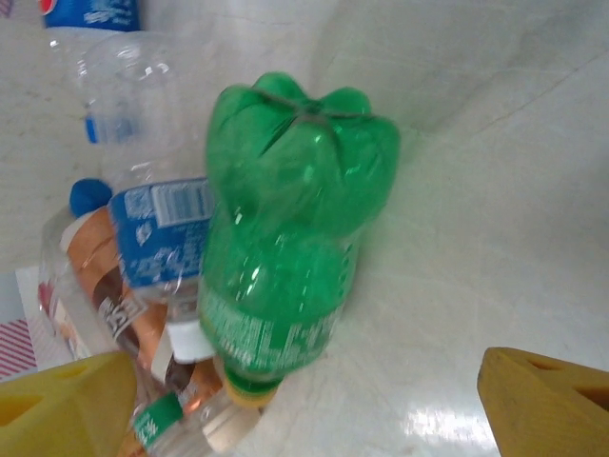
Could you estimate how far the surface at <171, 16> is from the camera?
233 mm

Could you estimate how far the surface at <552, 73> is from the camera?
112 mm

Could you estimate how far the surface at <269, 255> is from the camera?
122 mm

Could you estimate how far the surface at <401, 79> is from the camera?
143 mm

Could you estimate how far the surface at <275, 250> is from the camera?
121 mm

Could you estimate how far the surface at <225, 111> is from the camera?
111 mm

